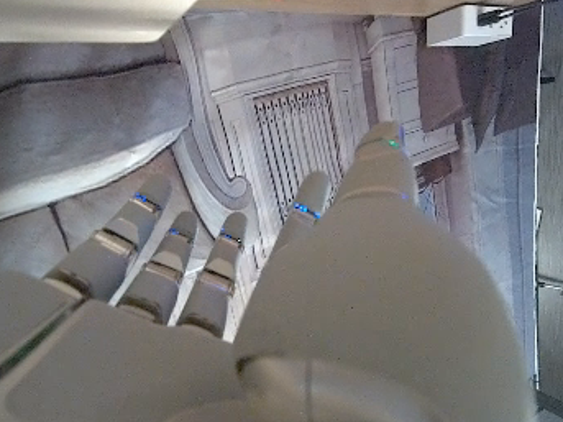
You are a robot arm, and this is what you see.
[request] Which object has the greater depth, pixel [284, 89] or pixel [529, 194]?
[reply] pixel [529, 194]
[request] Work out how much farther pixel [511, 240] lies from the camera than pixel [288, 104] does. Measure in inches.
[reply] 12.5
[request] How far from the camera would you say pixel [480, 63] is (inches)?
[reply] 31.2
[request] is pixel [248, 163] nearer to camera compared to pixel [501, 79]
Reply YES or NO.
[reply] YES
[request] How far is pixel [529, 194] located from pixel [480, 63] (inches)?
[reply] 12.7
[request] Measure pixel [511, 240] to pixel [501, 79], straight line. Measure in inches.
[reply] 13.1
